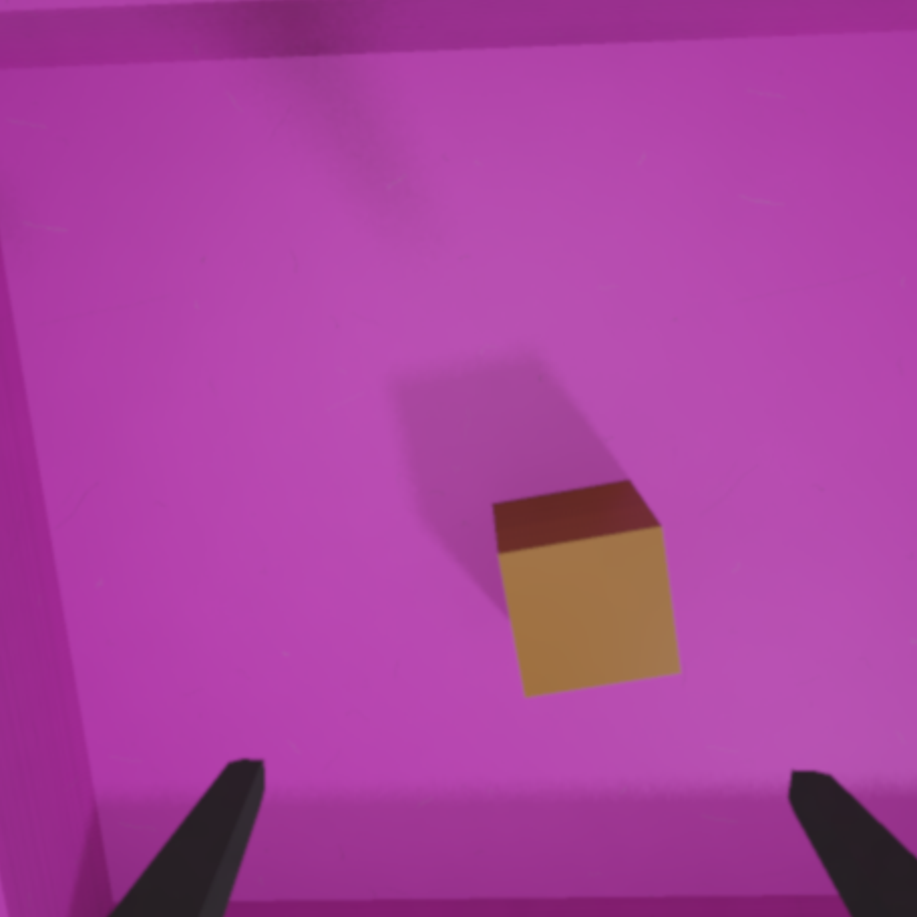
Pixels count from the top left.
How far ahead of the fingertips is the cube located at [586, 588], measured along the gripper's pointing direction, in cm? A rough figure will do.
5 centimetres
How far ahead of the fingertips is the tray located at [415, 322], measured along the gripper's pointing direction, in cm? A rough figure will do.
8 centimetres
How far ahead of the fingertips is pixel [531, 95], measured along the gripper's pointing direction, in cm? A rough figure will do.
8 centimetres
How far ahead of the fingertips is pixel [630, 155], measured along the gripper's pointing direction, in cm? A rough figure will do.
8 centimetres
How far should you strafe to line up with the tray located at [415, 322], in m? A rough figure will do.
0.02 metres left
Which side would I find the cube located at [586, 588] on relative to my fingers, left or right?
right
